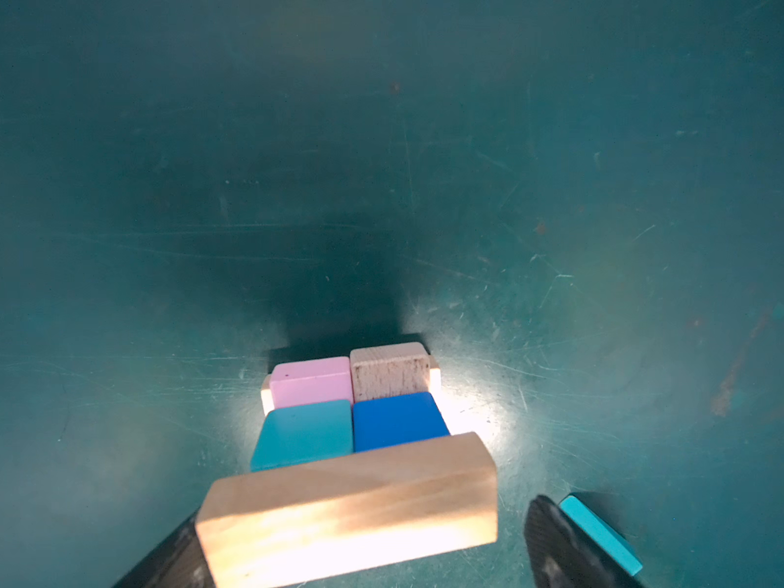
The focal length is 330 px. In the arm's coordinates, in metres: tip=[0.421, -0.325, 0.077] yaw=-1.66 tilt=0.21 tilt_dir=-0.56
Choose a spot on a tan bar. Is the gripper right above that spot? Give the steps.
Tan bar: pixel (347, 508)
Going straight down, the gripper lands at: (372, 512)
Offset right in the image ≈ -0.007 m
Offset up in the image ≈ 0.009 m
Image right, in the arm's axes = (cos(yaw), sin(yaw)) = (cos(-1.66), sin(-1.66)) = (-0.089, -0.996)
Image up, in the arm's axes = (-sin(yaw), cos(yaw)) = (0.996, -0.089)
Move = offset right × image right + offset up × image up = -0.007 × (-0.089, -0.996) + 0.009 × (0.996, -0.089) = (0.010, 0.006) m
New position = tip + move = (0.421, -0.325) + (0.010, 0.006) = (0.431, -0.319) m
Length of the move = √(0.010² + 0.006²) = 0.012 m
Lined up (within 0.02 m)? 0.012 < 0.02, so yes
